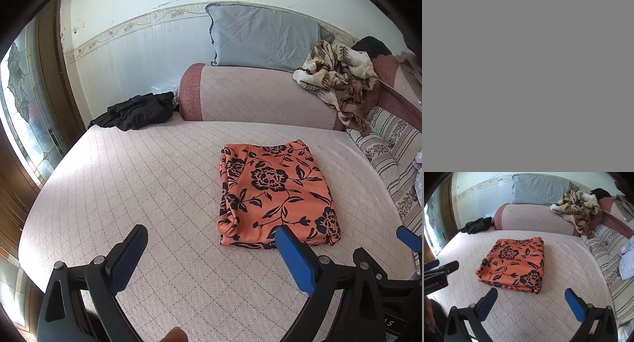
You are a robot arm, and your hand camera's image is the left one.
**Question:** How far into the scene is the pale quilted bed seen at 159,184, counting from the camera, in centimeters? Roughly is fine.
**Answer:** It's about 38 cm away.

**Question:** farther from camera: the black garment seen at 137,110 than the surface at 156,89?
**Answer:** No

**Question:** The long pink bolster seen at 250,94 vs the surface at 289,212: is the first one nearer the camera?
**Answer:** No

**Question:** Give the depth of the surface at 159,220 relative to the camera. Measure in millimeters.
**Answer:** Looks like 309 mm.

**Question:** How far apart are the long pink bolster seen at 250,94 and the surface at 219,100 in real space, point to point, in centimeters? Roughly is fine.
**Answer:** They're about 13 cm apart.

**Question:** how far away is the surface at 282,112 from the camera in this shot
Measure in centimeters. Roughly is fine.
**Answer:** About 60 cm from the camera.

